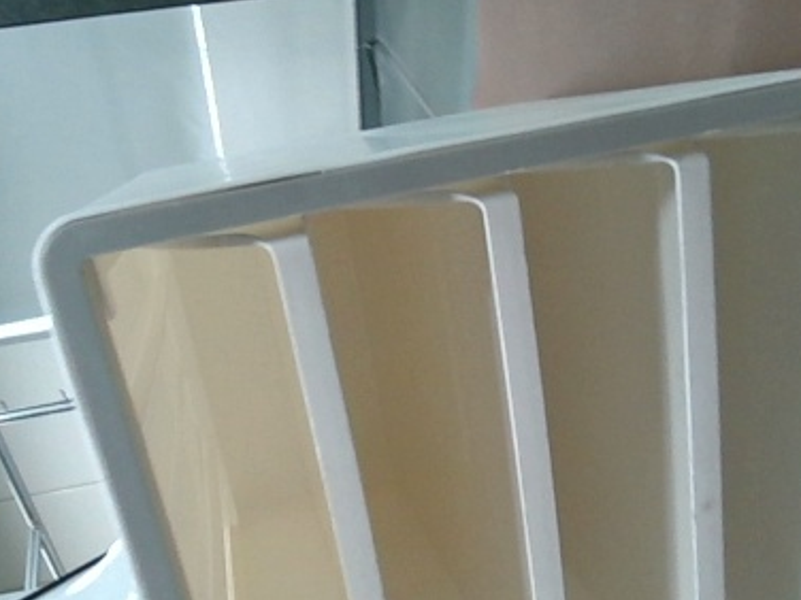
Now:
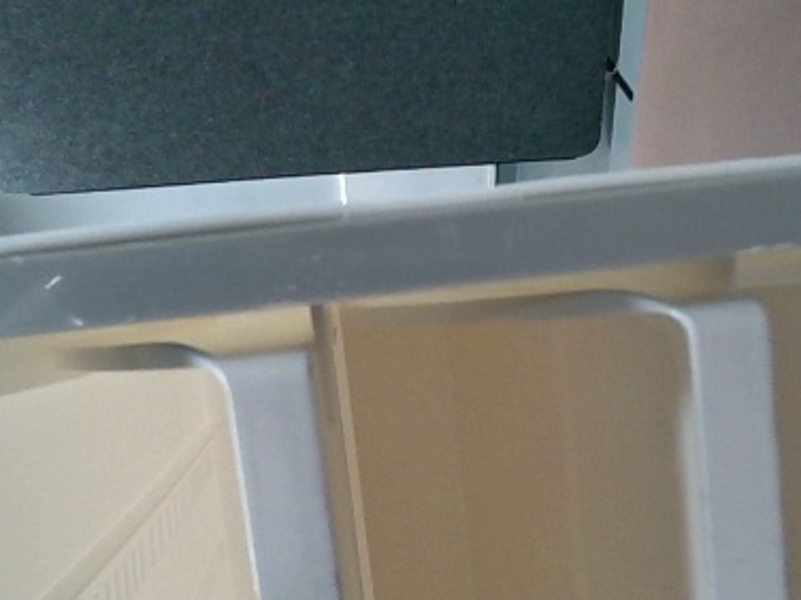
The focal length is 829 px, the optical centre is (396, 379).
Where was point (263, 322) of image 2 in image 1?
[286, 221]
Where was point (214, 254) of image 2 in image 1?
[267, 194]
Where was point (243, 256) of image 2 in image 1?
[280, 194]
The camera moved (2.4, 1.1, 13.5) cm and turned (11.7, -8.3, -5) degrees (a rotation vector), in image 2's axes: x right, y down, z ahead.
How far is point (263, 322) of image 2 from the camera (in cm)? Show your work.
Match in image 1: (286, 221)
Lens distortion: small
With the camera's turn undone = (286, 221) rotated by (-11.7, 8.3, 5) degrees = (414, 389)
Disparity in x = 414 - 263 = 151 px
Pixels from centre = 414 - 396 = 18 px
Depth = (focal length · move right - pixels from centre · move ahead) / disparity = (829 · 2.4 - 18 · 13.5) / 151 = (1989.6 - 243) / 151 = 1746.6 / 151 = 11.6 cm
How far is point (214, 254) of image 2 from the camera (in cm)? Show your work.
Match in image 1: (267, 194)
Lens distortion: small
With the camera's turn undone = (267, 194) rotated by (-11.7, 8.3, 5) degrees = (399, 362)
Disparity in x = 399 - 214 = 185 px
Pixels from centre = 399 - 396 = 3 px
Depth = (focal length · move right - pixels from centre · move ahead) / disparity = (829 · 2.4 - 3 · 13.5) / 185 = (1989.6 - 40.5) / 185 = 1949.1 / 185 = 10.5 cm
